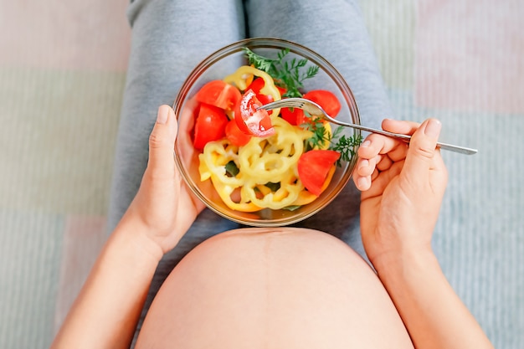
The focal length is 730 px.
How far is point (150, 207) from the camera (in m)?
0.633
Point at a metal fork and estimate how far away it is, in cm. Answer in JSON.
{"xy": [322, 114], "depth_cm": 62.6}
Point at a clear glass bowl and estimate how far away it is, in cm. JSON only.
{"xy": [227, 68], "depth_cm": 66.5}
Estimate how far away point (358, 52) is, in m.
0.695
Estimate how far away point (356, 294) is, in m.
0.582
